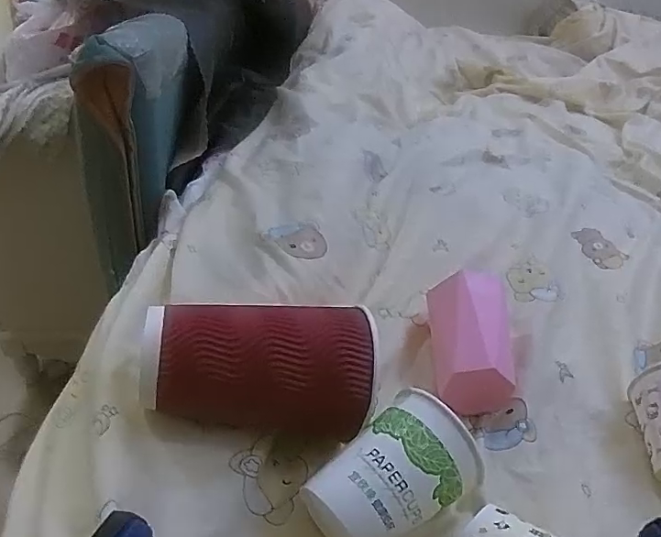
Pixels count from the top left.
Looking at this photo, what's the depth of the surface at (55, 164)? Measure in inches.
28.2 inches
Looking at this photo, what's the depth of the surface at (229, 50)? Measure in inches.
33.9 inches
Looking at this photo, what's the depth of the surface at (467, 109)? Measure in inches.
38.7 inches
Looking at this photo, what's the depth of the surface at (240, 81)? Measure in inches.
41.0 inches
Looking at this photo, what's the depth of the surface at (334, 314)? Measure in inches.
12.9 inches
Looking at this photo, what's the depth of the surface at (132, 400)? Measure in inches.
12.1 inches
